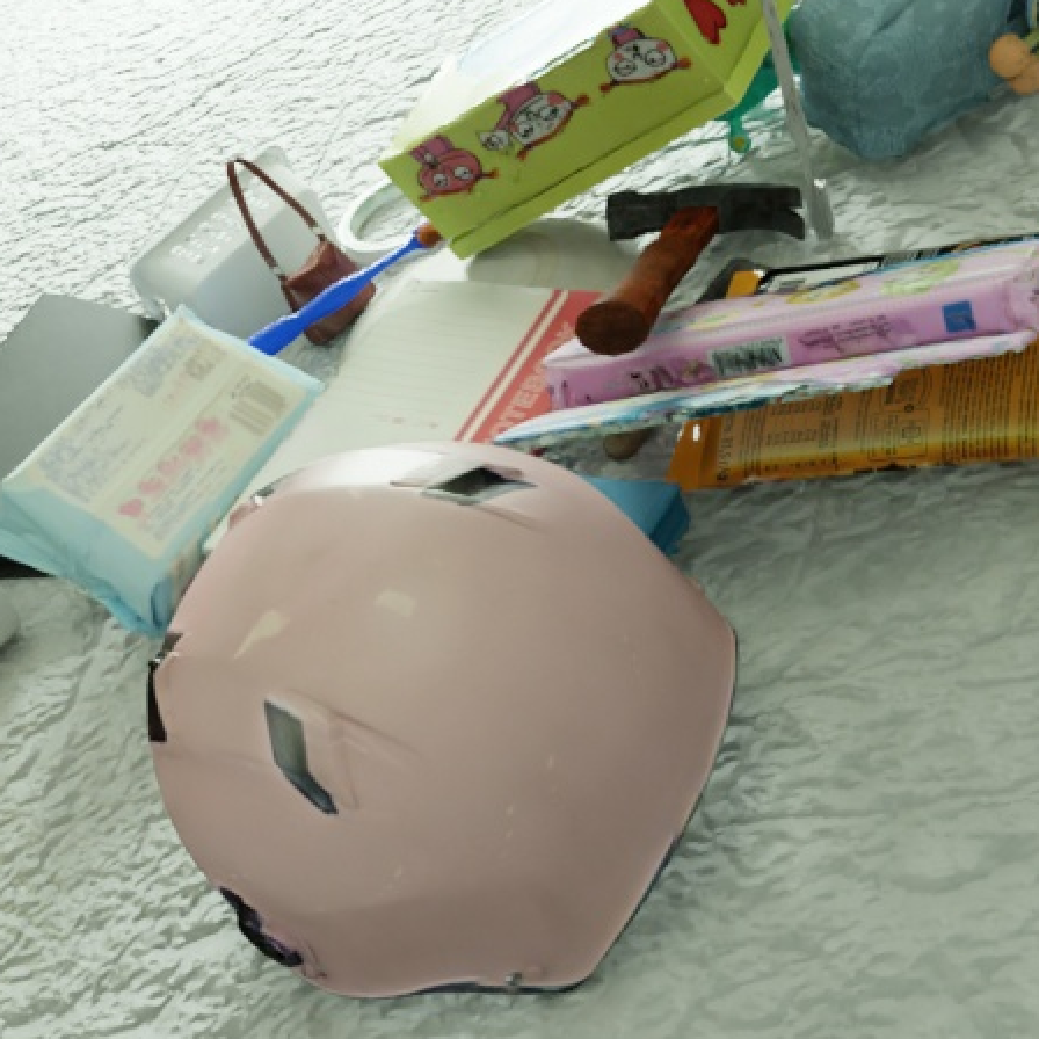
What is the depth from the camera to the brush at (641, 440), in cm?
108.5
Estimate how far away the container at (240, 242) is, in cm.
130.1
